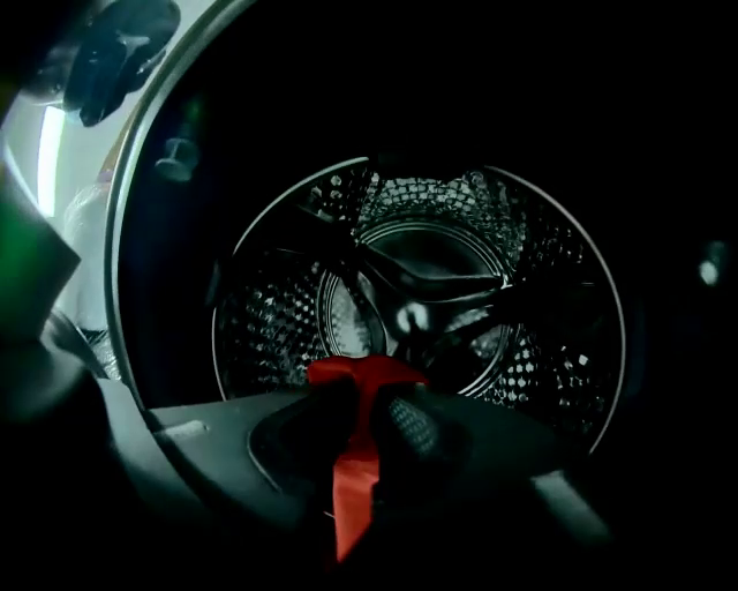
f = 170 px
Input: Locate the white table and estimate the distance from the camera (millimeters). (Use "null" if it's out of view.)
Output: null
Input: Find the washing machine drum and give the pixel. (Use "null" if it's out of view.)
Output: [420, 301]
